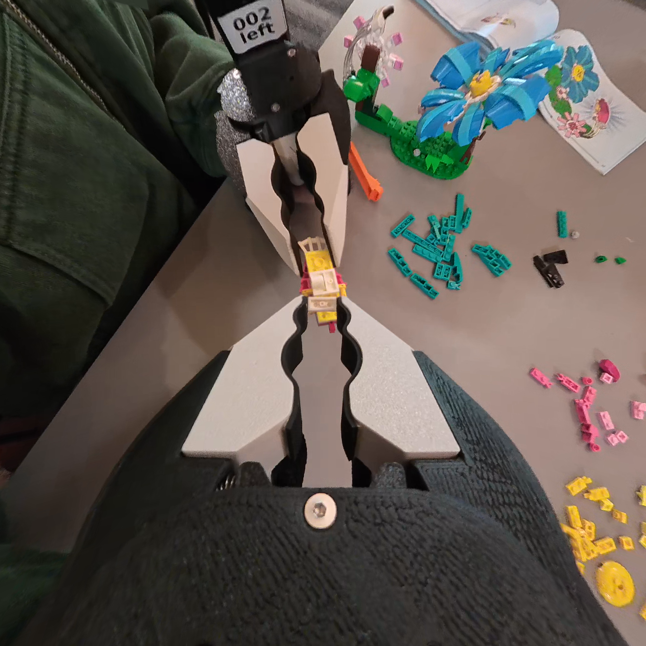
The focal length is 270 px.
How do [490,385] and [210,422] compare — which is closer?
[210,422]

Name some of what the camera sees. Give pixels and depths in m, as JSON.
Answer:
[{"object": "assembly", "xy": [320, 276], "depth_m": 0.168}, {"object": "built blue flower model", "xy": [482, 94], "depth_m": 0.241}, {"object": "orange separator", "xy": [365, 175], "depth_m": 0.287}, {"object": "open booklet", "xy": [594, 105], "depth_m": 0.352}]

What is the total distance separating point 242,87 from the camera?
7.46 inches

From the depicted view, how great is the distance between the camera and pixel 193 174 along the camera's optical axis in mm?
297

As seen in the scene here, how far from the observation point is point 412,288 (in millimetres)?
281

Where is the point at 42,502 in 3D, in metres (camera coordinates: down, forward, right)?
(0.144, 0.217, -0.225)

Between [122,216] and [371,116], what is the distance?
0.909 feet

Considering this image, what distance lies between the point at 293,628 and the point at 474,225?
1.151 feet

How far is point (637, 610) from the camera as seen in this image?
0.228 m

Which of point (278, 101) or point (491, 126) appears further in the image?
point (491, 126)

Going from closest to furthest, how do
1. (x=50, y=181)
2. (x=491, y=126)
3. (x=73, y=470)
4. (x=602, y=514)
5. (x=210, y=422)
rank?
(x=210, y=422), (x=50, y=181), (x=73, y=470), (x=602, y=514), (x=491, y=126)

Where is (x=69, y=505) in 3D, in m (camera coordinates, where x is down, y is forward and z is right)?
(0.147, 0.218, -0.204)

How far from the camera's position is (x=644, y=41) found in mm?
386

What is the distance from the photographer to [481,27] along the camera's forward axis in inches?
13.84

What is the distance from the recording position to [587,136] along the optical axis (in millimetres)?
340

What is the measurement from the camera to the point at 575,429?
259mm

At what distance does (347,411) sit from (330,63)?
438 mm

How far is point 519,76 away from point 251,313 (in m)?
0.304
